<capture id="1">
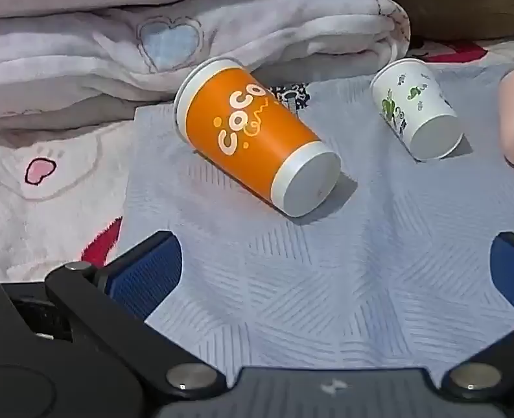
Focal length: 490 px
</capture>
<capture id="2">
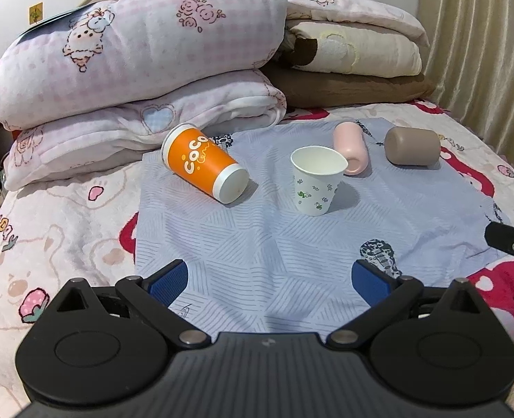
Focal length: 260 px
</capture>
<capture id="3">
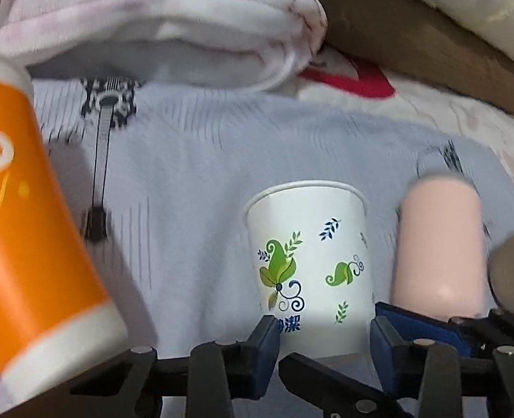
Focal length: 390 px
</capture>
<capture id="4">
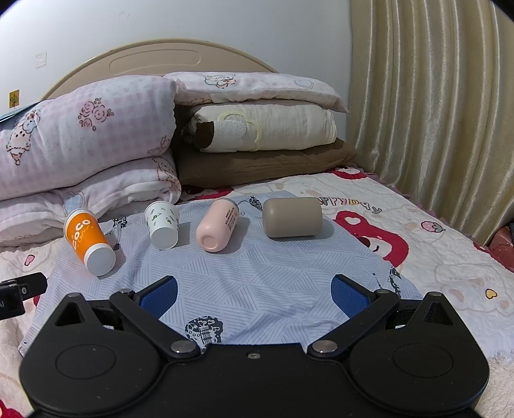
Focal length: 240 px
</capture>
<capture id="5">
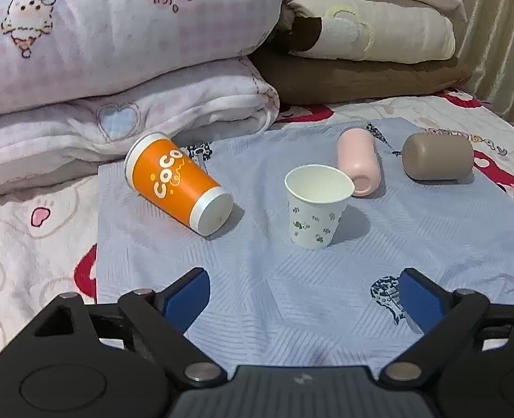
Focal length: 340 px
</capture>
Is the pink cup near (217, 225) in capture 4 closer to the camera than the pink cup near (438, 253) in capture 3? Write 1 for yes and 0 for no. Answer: 0
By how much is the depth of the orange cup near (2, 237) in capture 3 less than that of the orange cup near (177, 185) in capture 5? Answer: 0.272m.
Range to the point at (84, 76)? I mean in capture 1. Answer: ~0.461m.
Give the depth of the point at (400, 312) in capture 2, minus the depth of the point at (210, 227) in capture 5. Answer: -0.332m.
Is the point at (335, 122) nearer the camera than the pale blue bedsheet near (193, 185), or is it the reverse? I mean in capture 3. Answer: The pale blue bedsheet near (193, 185).
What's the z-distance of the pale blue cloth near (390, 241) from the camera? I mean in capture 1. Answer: ~0.342m.
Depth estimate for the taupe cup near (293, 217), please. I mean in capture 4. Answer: ~0.435m.
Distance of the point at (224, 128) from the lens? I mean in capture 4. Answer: ~0.622m.
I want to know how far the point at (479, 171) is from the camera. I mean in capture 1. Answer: ~0.397m.
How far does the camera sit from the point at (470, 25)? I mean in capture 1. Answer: ~0.619m.
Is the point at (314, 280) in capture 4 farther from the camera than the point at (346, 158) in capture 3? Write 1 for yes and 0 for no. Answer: 1
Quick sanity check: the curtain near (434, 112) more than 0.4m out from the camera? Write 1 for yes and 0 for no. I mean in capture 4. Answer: 1
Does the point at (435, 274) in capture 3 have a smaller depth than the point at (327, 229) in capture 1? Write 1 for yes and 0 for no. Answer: 1
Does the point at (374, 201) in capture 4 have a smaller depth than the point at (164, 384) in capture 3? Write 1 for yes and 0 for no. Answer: 0
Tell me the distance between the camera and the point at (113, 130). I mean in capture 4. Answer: ~0.423m.
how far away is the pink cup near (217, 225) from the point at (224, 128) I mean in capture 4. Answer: ~0.339m.
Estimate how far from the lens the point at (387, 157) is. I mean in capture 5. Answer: ~0.553m.
